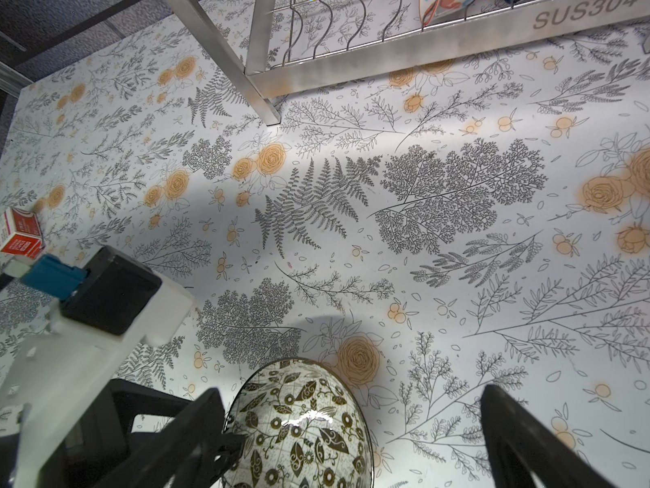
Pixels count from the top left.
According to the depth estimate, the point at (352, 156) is 12 inches from the camera.
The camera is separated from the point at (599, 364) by 7 inches.
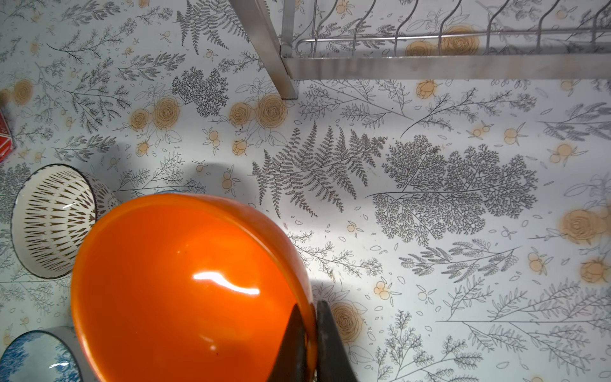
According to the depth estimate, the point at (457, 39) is 9 inches from the camera.
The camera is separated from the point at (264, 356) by 4 inches.
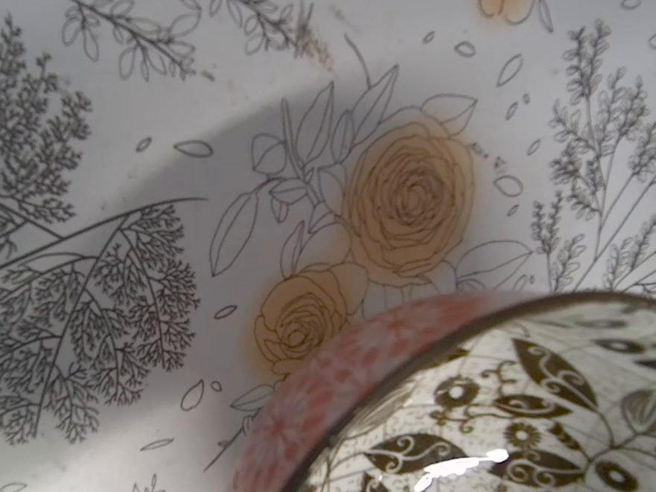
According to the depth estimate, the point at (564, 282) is 7 inches from the camera.
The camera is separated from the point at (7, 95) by 4 inches.
